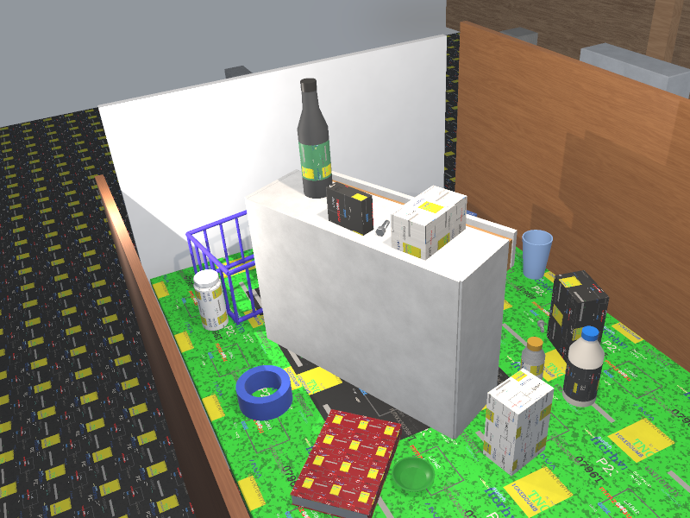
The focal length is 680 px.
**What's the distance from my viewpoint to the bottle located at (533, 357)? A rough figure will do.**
~4 feet

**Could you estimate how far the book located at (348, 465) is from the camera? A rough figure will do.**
~4 feet

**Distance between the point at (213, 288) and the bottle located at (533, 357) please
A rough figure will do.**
~2 feet

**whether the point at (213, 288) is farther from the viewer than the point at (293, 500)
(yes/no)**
yes

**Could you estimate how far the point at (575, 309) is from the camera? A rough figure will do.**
~4 feet

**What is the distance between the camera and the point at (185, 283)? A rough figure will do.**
~6 feet

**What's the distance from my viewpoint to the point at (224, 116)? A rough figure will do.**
~6 feet

